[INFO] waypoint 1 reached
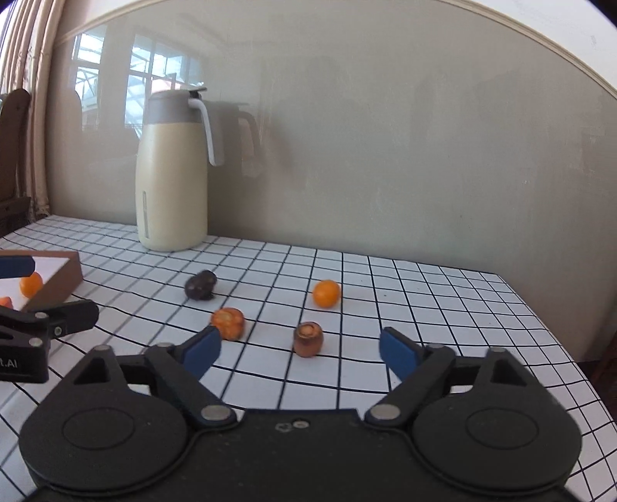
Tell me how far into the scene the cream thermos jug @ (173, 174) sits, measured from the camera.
Looks like 405 millimetres.
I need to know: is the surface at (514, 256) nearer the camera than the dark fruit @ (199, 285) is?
Nope.
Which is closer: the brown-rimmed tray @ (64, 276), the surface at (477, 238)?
It looks like the brown-rimmed tray @ (64, 276) is nearer.
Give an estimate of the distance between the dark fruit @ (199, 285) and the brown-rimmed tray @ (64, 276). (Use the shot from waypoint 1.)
That's roughly 193 millimetres.
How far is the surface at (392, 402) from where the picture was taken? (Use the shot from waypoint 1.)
That's 61 millimetres.
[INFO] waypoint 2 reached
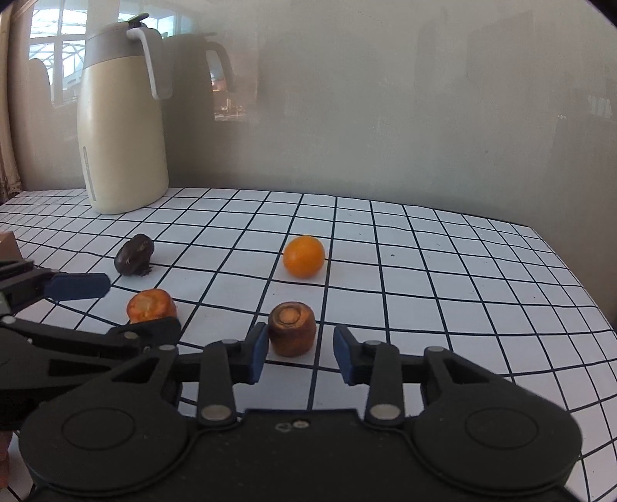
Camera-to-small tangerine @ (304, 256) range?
Depth: 225 millimetres.
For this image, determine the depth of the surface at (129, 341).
It's about 109 millimetres away.
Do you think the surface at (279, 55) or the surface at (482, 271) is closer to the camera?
It's the surface at (482, 271).
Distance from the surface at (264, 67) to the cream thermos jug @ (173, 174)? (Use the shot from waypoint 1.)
Around 261 millimetres.
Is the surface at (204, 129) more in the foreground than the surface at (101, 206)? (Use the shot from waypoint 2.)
Nope.
